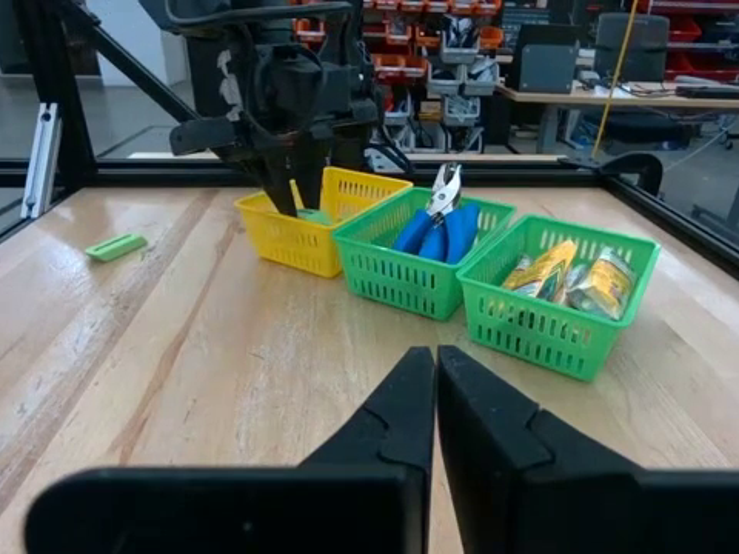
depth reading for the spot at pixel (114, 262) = 481 millimeters
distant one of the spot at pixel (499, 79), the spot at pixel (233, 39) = The spot at pixel (499, 79)
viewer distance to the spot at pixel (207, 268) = 473 millimeters
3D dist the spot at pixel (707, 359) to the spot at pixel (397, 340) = 224 millimeters
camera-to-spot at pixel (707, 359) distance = 350 millimeters
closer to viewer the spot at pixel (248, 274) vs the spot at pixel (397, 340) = The spot at pixel (397, 340)
